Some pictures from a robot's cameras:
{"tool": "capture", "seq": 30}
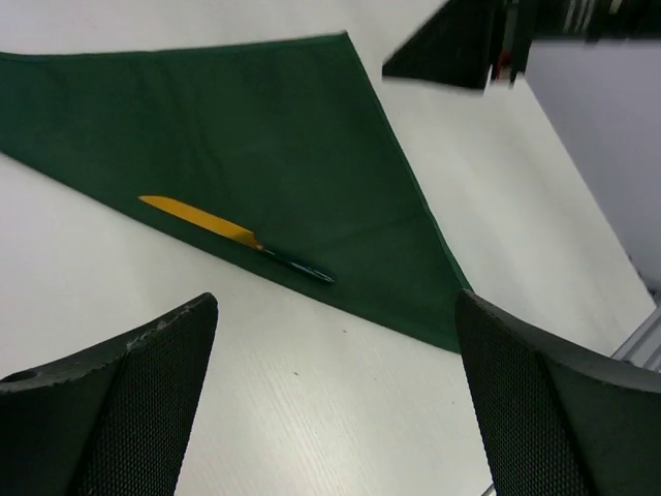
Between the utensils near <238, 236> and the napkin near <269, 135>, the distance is 120 mm.
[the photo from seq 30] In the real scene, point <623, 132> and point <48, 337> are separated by 784 mm, point to point.
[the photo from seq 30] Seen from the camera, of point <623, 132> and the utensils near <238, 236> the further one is point <623, 132>.
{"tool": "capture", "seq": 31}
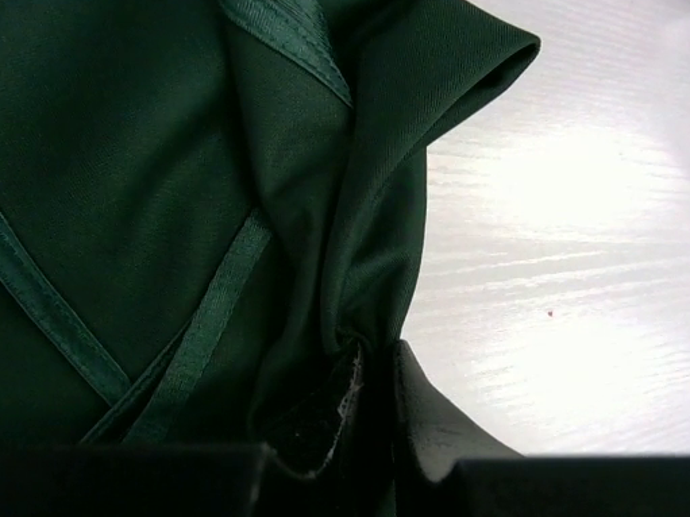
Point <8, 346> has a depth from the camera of 124 mm.
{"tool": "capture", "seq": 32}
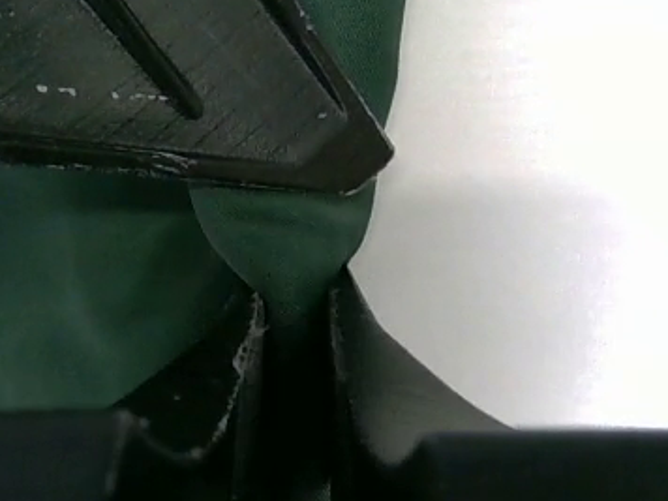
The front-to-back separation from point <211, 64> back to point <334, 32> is 28 mm.
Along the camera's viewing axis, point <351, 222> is 143 mm out.
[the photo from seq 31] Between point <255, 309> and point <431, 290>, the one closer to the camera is point <255, 309>.
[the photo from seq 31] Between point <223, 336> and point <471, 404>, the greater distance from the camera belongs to point <471, 404>.
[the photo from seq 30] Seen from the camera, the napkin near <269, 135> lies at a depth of 432 mm.
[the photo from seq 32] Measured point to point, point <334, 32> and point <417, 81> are 22 mm apart.
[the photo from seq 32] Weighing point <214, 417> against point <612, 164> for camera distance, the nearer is point <214, 417>.
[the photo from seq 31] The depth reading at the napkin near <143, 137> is 132 mm.
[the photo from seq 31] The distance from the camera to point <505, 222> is 182 mm.
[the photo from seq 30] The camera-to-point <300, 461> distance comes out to 353 mm.
